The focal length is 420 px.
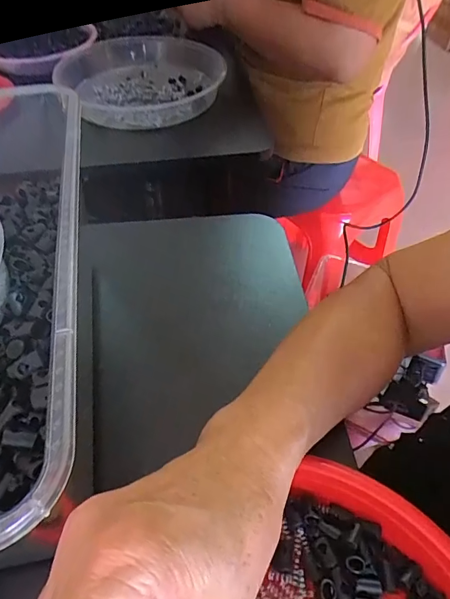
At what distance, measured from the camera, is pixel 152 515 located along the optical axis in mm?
141

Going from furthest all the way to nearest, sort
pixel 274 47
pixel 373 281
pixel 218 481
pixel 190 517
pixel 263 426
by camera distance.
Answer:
pixel 274 47 → pixel 373 281 → pixel 263 426 → pixel 218 481 → pixel 190 517

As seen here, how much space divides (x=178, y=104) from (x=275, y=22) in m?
0.155

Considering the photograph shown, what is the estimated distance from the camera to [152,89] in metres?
0.592

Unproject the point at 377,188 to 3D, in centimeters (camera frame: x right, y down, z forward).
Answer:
(35.0, -25.5, 95.8)

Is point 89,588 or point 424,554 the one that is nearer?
point 89,588

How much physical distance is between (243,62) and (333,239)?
407 mm

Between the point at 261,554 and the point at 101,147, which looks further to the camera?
the point at 101,147

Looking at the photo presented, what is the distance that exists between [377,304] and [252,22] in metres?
0.476

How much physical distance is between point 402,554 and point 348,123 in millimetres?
716

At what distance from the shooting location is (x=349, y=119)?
758 millimetres

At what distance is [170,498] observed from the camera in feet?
0.500

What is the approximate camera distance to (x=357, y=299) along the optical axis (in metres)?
0.299

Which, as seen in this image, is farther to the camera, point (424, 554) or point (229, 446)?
point (424, 554)

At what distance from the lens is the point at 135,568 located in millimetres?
126

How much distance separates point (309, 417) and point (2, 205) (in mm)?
273

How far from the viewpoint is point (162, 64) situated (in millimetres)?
617

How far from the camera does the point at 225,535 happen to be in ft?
0.493

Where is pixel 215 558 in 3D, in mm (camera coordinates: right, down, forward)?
(-3, 90, 144)

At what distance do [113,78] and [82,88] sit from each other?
49 mm

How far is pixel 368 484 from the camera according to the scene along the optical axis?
24.2 cm

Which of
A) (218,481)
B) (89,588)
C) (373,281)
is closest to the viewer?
(89,588)

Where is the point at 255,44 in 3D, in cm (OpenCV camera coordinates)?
(4.5, -37.2, 60.9)
